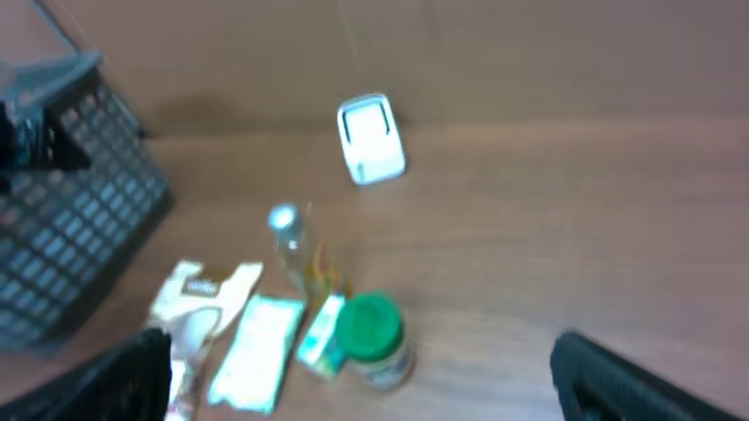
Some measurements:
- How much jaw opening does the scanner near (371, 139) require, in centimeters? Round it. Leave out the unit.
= 9
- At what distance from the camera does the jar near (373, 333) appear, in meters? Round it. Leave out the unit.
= 0.35
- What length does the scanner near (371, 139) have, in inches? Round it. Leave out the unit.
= 6
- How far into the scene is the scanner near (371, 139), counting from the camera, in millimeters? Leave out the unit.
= 601
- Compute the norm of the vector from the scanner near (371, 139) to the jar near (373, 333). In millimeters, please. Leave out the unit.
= 335
